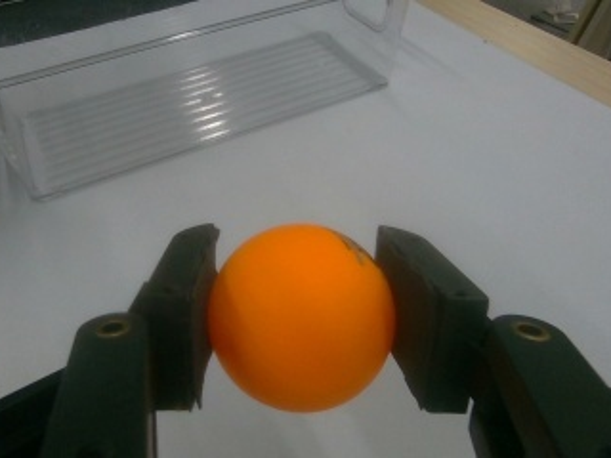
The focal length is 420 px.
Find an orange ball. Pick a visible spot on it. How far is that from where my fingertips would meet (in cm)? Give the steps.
Where the fingertips would meet: at (289, 253), depth ≈ 11.2 cm
Orange ball: at (300, 310), depth ≈ 7.4 cm
Forward = object depth − fingertip depth = 7.4 − 11.2 = -3.8 cm
Right of the fingertips ≈ -0.1 cm
Down from the fingertips ≈ 0.8 cm
Straight-line distance = √(forward² + right² + down²) = √((-3.8)² + (-0.1)² + 0.8²) = 3.9 cm
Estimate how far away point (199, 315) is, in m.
0.08
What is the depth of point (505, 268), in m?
0.20
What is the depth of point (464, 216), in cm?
22.3
